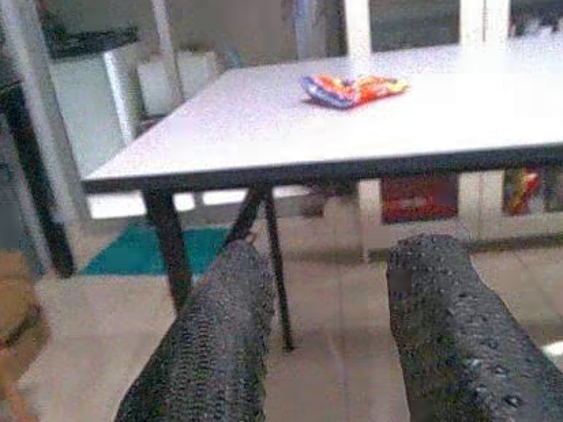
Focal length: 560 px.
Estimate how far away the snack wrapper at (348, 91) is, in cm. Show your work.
Real span ≈ 12.4 cm
Endpoints: (305, 91), (399, 93)
Span in pixels = √((399 - 305)² + (93 - 91)²) = 94 px
Depth = focal length × real span / span in pixels = 560 × 12.4 / 94 = 73.9 cm
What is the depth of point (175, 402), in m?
0.06
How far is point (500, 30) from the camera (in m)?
1.32
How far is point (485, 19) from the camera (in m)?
1.31
